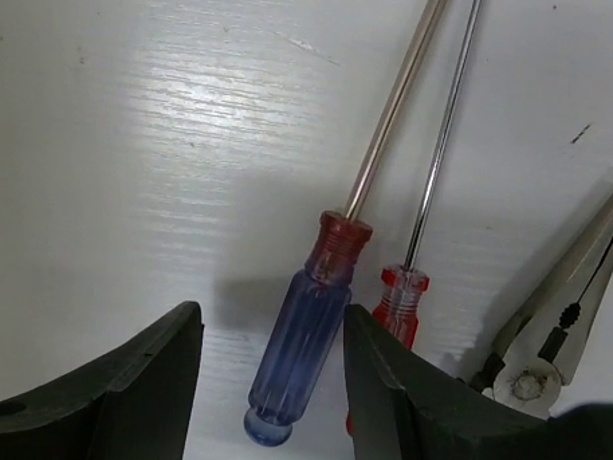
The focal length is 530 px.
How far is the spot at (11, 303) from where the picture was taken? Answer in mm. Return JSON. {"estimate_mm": 167}
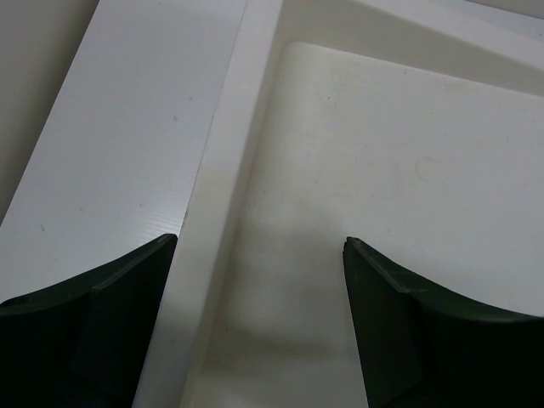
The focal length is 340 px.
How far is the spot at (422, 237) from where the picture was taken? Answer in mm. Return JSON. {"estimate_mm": 149}
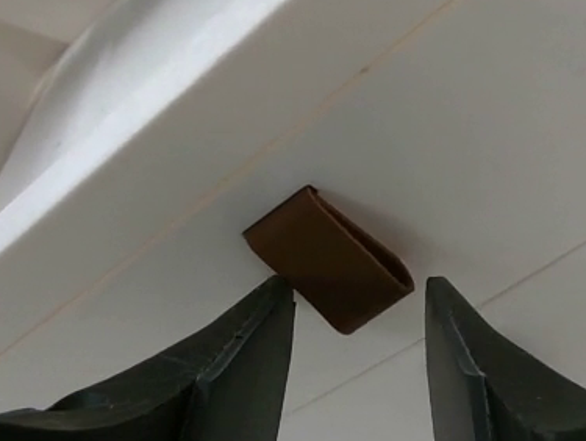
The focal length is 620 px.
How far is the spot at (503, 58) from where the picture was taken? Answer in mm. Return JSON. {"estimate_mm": 111}
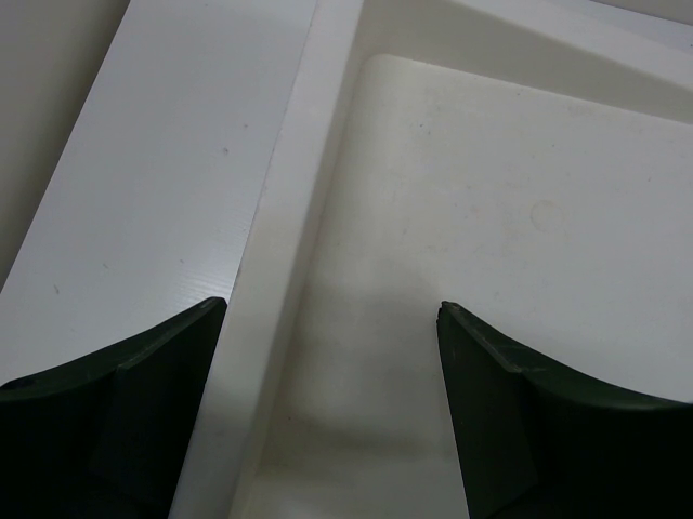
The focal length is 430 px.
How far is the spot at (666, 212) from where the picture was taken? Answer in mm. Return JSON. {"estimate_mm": 162}
